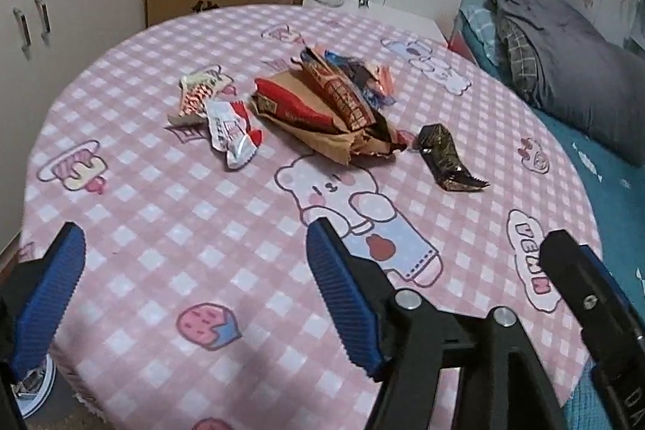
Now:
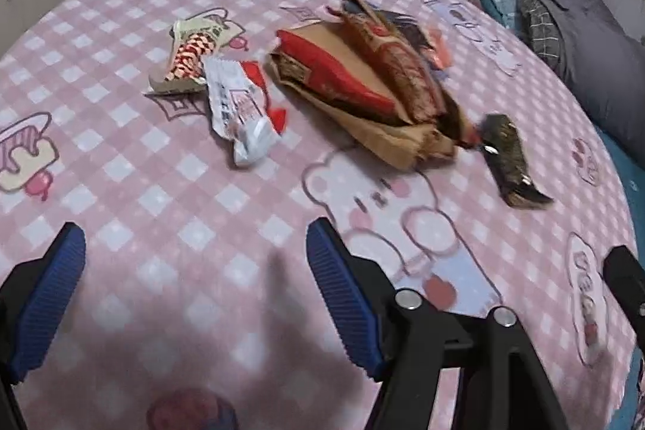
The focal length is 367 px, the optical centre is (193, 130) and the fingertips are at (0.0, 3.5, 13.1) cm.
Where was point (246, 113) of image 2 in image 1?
[234, 134]
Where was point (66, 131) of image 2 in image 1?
[111, 151]
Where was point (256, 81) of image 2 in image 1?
[241, 114]
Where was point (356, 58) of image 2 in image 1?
[310, 92]
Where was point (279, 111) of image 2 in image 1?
[256, 131]
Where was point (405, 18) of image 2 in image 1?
[355, 60]
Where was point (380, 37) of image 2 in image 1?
[325, 76]
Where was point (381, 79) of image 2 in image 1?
[328, 105]
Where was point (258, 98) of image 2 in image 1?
[242, 125]
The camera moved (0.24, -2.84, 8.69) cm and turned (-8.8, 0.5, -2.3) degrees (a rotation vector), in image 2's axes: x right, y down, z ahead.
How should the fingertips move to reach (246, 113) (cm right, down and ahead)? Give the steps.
In image 1: (234, 134)
Lens distortion: small
Without the rotation = (234, 134) rotated by (8.8, -0.5, 2.3) degrees = (232, 79)
Parallax in y = 79 − 113 = -34 px
Pixels from centre = 79 − 130 = -51 px
Depth = (focal length × move down − pixels from centre × move ahead) / parallax = (367 × (-2.84) − (-51) × 8.69) / (-34) = (-1042.28 − (-443.19)) / (-34) = -599.09 / (-34) = 17.6 cm
Right of the camera = (x − centre x) × depth / focal length = (246 − 193) × 17.6 / 367 = 2.5 cm
Down from the camera = (y − centre y) × depth / focal length = (113 − 130) × 17.6 / 367 = -0.8 cm
From the fingertips = (right, down, depth) − fingertips = (2.5, -0.8, 17.6) − (0.0, 3.5, 13.1) = (2.5, -4.3, 4.5) cm
Between the fingers? no
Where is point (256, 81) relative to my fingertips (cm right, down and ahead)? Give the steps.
In image 1: (241, 114)
Lens distortion: small
Without the rotation = (241, 114) rotated by (8.8, -0.5, 2.3) degrees = (240, 59)
Parallax in y = 59 − 81 = -22 px
Pixels from centre = 59 − 130 = -71 px
Depth = (focal length × move down − pixels from centre × move ahead) / parallax = (367 × (-2.84) − (-71) × 8.69) / (-22) = (-1042.28 − (-616.99)) / (-22) = -425.29 / (-22) = 19.3 cm
Right of the camera = (x − centre x) × depth / focal length = (256 − 193) × 19.3 / 367 = 3.3 cm
Down from the camera = (y − centre y) × depth / focal length = (81 − 130) × 19.3 / 367 = -2.6 cm
From the fingertips = (right, down, depth) − fingertips = (3.3, -2.6, 19.3) − (0.0, 3.5, 13.1) = (3.3, -6.1, 6.2) cm
Between the fingers? no
